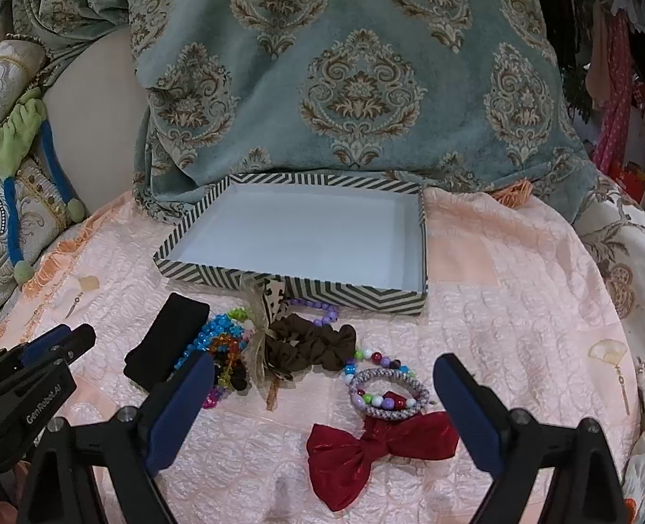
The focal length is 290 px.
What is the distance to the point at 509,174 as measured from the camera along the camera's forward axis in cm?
43.5

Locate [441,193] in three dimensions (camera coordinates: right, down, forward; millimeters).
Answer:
(178, -104, 396)

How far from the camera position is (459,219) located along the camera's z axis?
0.390 metres

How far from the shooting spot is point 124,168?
584 millimetres

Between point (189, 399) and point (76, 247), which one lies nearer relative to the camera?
point (189, 399)

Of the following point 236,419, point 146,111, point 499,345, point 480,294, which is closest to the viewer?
point 236,419

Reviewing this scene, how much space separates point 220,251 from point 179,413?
0.324 m

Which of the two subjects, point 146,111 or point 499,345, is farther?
point 146,111

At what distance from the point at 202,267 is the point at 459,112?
18.04 inches

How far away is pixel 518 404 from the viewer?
18.1cm

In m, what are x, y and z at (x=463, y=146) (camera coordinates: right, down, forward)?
(0.238, -0.199, 0.417)

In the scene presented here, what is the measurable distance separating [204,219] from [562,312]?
0.518 meters

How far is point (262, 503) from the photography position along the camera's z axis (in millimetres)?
146

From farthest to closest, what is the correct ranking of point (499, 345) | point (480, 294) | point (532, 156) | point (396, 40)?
1. point (532, 156)
2. point (396, 40)
3. point (480, 294)
4. point (499, 345)

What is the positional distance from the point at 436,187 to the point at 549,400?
0.334 m

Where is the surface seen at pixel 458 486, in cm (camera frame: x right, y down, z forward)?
(9.9, 16.0, 14.1)

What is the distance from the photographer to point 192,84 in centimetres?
41.6

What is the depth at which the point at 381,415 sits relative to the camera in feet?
0.602

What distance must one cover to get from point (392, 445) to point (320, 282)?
160mm

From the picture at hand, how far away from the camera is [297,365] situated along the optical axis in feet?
0.763

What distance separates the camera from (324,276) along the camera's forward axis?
1.073 ft

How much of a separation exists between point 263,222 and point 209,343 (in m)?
0.218

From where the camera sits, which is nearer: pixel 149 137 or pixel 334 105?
pixel 334 105
